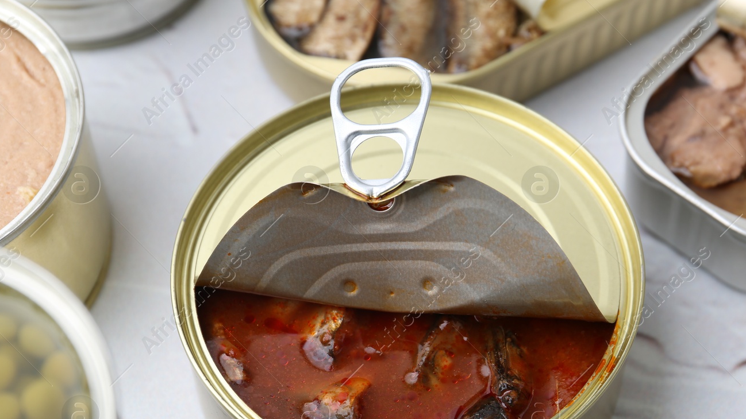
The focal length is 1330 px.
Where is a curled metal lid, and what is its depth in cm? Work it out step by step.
Pixel: (400, 240)
Opposite edges: (240, 218), (571, 264)
Size in pixels = √((571 - 240)² + (264 - 218)²) = 334 px
Real size ≈ 7.1 cm
Depth = focal length × real size / size in pixels = 1330 × 7.1 / 334 = 28.3 cm
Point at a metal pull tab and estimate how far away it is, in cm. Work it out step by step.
Pixel: (370, 131)
Opposite edges: (364, 195), (395, 57)
Size in pixels = √((395 - 364)² + (195 - 57)²) = 141 px
Real size ≈ 2.9 cm
Depth = focal length × real size / size in pixels = 1330 × 2.9 / 141 = 27.4 cm
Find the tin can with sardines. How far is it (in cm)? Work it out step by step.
Pixel: (407, 307)
Opposite edges: (176, 304), (639, 315)
Size in pixels = √((639 - 176)² + (315 - 304)²) = 463 px
Real size ≈ 9.9 cm
Depth = focal length × real size / size in pixels = 1330 × 9.9 / 463 = 28.4 cm
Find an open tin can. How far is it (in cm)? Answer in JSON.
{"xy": [329, 179], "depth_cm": 29.3}
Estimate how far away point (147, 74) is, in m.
0.36
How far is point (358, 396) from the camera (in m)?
0.28
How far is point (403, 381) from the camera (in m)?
0.28
